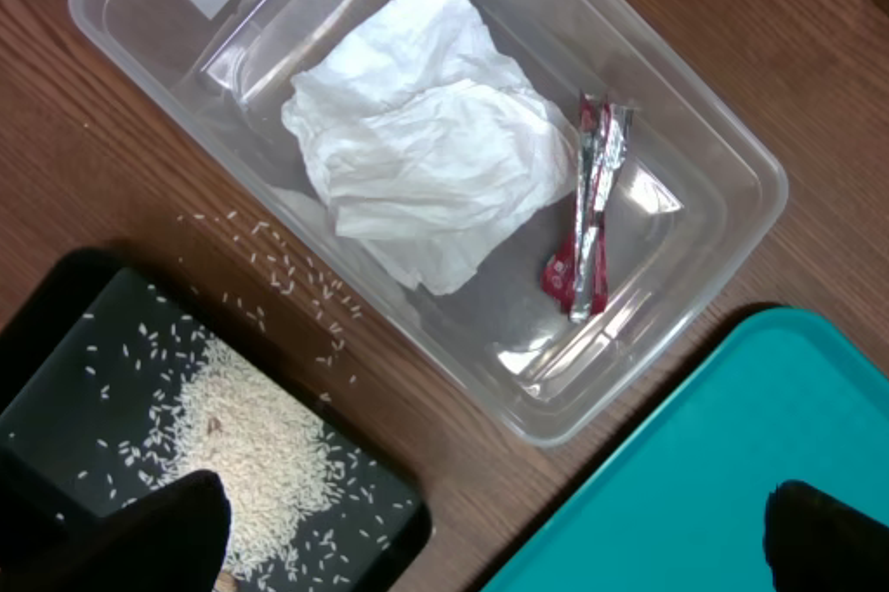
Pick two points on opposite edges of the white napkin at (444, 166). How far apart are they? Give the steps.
Actual size ≈ 15.6 cm
Edge pixels: (341, 41), (503, 239)
Apparent size = √((503 − 341)² + (239 − 41)²) = 256 px
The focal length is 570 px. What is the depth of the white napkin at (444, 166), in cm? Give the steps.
Depth = focal length × actual size / apparent size = 570 × 15.6 / 256 = 34.7 cm
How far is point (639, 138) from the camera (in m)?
0.363
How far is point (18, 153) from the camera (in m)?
0.352
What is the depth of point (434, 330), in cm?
36.5
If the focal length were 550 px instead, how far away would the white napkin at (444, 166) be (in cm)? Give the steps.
Depth = focal length × actual size / apparent size = 550 × 15.6 / 256 = 33.5 cm
